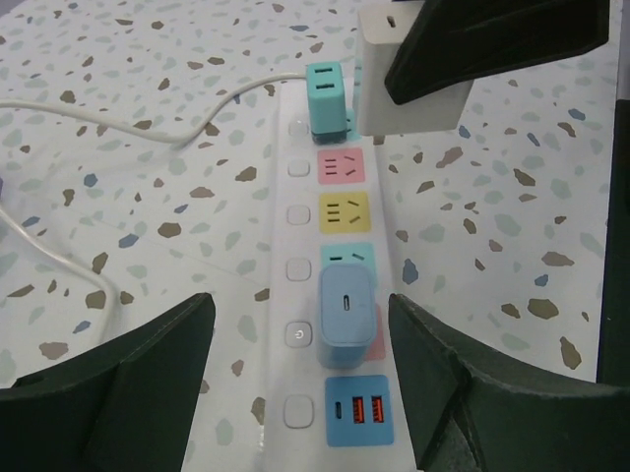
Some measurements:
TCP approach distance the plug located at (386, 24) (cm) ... 9.7
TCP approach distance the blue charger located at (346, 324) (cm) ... 0.9
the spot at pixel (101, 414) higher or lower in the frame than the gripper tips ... lower
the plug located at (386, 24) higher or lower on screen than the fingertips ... higher
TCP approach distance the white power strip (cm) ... 14.1
